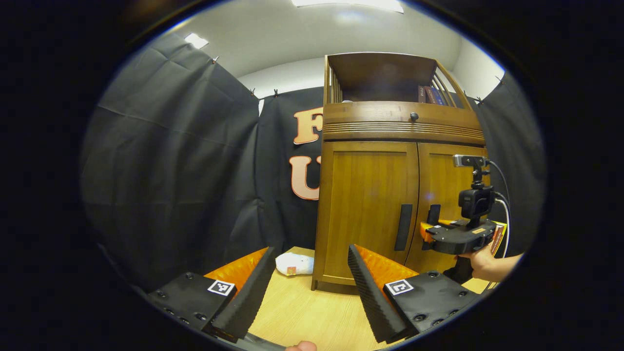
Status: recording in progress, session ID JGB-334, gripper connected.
1. I want to know how far the point at column 294, row 263 is from the spot at column 424, row 264.
About 52.3 centimeters.
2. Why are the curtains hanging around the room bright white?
The curtains are actually black, not white.
3. Kindly provide the distance between the spot at column 244, row 236 and the wooden shoe cabinet at column 399, row 127.
About 119.4 centimeters.
4. Say which is more distant from the camera: the point at column 294, row 263 or the wooden shoe cabinet at column 399, row 127.
The point at column 294, row 263.
5. How far does the spot at column 246, row 121 sit from the spot at column 381, row 209?
About 119.5 centimeters.
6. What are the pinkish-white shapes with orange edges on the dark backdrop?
Large letters
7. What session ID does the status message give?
JGB-334
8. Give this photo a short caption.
Gripper facing a wooden cabinet
